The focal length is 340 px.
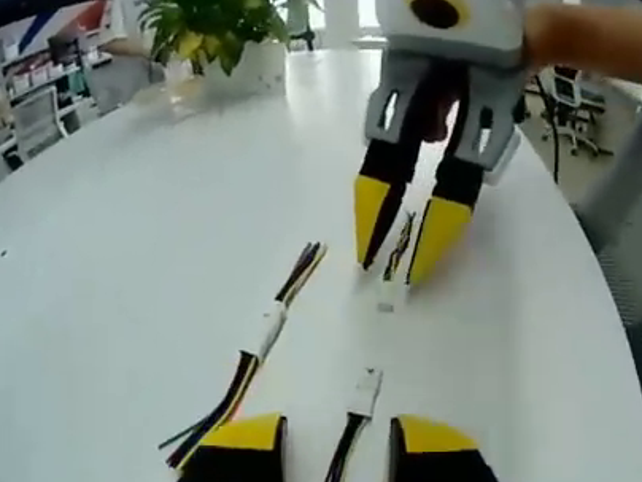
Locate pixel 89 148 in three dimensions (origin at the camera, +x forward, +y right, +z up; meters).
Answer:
(0.572, -0.493, 0.202)

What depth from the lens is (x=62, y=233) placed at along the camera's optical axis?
291mm

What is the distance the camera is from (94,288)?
21.1 cm

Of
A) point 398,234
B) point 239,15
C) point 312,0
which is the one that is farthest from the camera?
point 312,0

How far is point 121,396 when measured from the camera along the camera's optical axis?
0.140m

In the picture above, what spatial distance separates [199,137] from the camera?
0.467 metres

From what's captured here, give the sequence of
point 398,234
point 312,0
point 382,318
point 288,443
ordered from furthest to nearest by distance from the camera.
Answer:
point 312,0 > point 398,234 > point 382,318 > point 288,443

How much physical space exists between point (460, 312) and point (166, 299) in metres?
0.178

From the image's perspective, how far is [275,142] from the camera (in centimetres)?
40.5

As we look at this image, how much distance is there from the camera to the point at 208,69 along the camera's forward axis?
1.983 ft

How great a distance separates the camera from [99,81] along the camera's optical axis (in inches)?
82.59

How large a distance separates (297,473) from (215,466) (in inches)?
2.39

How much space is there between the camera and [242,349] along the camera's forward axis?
0.153 metres

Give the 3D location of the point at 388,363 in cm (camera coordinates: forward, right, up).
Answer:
(15.1, 3.2, -5.8)

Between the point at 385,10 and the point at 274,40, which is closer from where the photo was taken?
the point at 385,10

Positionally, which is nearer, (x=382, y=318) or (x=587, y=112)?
(x=382, y=318)

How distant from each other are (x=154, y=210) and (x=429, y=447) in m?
0.302

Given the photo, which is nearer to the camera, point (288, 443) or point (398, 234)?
point (288, 443)

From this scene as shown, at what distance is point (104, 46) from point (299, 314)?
1531mm

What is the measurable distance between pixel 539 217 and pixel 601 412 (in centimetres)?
17.9

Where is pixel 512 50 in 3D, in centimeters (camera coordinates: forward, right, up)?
(12.1, 8.8, 9.2)

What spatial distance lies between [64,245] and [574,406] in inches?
16.64

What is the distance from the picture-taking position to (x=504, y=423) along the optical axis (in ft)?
0.382
